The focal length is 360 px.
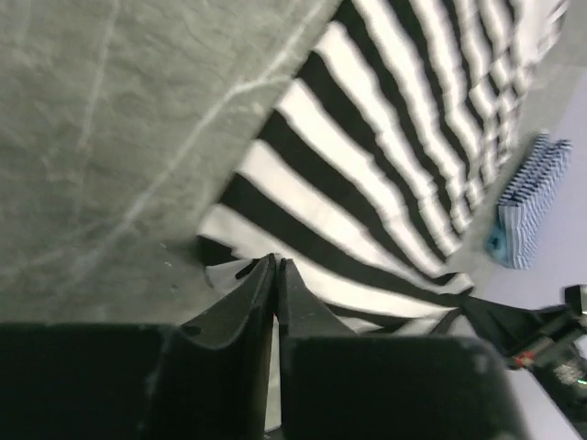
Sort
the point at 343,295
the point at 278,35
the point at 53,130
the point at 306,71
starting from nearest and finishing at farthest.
the point at 53,130 < the point at 278,35 < the point at 306,71 < the point at 343,295

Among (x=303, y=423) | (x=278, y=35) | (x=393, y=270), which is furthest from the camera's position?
(x=393, y=270)

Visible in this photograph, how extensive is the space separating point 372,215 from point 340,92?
0.11 meters

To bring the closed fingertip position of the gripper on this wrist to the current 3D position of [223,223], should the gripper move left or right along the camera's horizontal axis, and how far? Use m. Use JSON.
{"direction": "left", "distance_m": 0.030}

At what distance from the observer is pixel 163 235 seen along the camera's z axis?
0.17m

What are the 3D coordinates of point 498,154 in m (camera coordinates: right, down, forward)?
(0.282, -0.093, 0.486)

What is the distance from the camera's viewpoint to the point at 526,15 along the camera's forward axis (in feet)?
1.26

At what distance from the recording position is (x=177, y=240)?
0.562 ft

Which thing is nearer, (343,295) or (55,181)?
(55,181)

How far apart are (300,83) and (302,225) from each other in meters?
0.08

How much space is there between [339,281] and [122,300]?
0.16 m

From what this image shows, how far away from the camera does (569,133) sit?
753 millimetres

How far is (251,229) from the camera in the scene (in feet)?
0.66

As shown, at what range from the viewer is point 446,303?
431 millimetres

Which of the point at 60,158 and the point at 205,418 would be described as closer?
the point at 205,418

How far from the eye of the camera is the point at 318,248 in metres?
0.25

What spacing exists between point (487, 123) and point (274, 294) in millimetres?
399

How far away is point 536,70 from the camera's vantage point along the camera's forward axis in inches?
19.19

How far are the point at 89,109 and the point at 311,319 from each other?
10.7cm

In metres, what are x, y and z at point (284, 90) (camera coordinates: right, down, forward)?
(-0.004, -0.069, 0.186)

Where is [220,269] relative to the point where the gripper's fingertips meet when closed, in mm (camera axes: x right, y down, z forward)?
(-31, 7, 37)

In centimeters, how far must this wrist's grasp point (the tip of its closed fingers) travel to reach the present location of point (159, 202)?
5.9

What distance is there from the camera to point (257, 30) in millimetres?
162

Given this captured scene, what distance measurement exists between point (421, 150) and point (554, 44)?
38.1 centimetres

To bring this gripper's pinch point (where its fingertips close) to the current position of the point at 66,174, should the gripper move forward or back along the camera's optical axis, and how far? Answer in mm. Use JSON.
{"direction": "back", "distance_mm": 22}

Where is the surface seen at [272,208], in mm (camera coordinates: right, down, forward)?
(-11, -8, 207)

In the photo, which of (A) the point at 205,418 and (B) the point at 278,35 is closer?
(A) the point at 205,418
